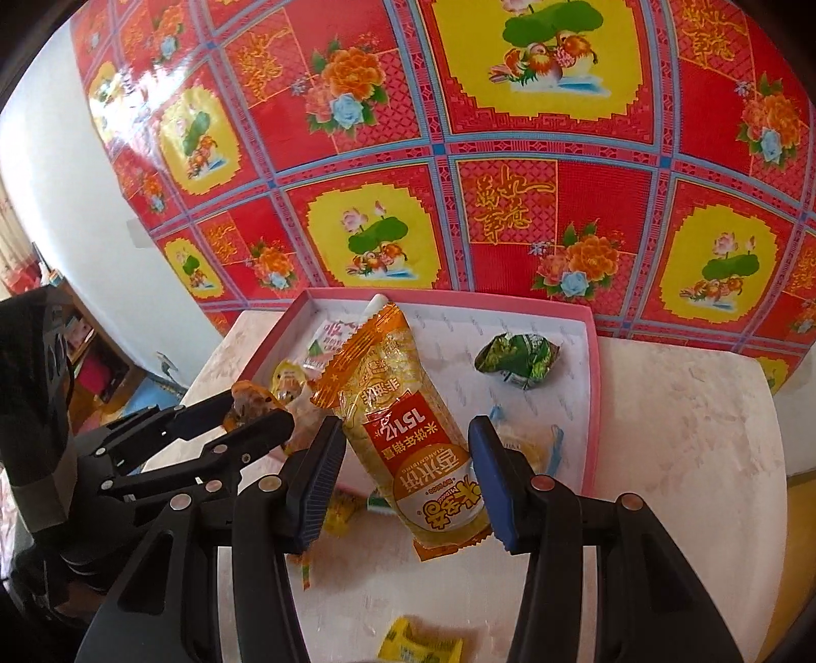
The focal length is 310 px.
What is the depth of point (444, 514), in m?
0.103
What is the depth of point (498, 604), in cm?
12.6
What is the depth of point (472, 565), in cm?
14.7
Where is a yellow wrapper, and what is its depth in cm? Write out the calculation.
Pixel: (401, 429)
Edge pixels: (359, 459), (450, 415)
Apparent size = √((450 - 359)² + (459 - 415)²) = 101 px
True size ≈ 3.8 cm
Depth = focal length × true size / apparent size = 310 × 3.8 / 101 = 11.7 cm
